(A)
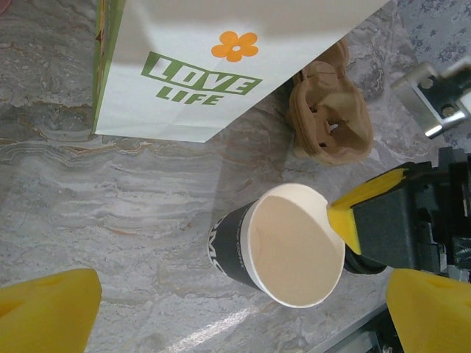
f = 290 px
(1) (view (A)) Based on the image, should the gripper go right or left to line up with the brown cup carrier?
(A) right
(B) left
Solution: A
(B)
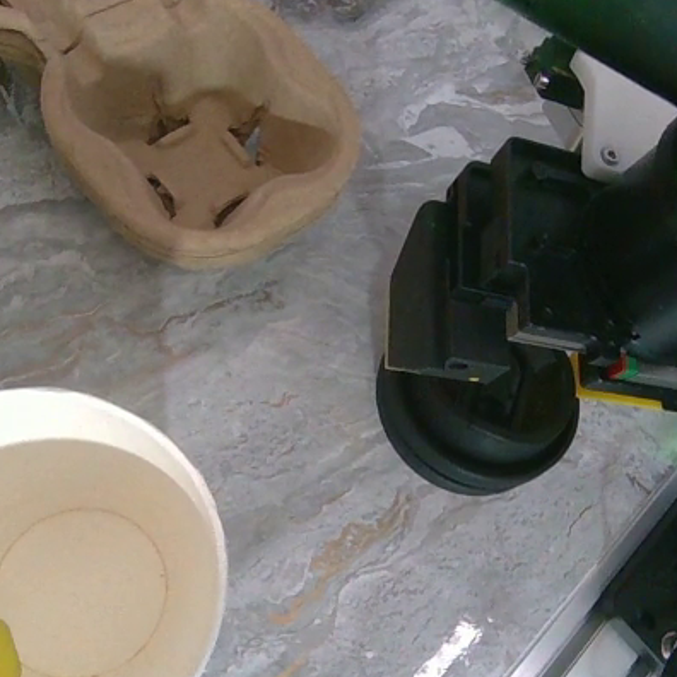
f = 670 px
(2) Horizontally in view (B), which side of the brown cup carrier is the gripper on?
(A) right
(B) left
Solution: A
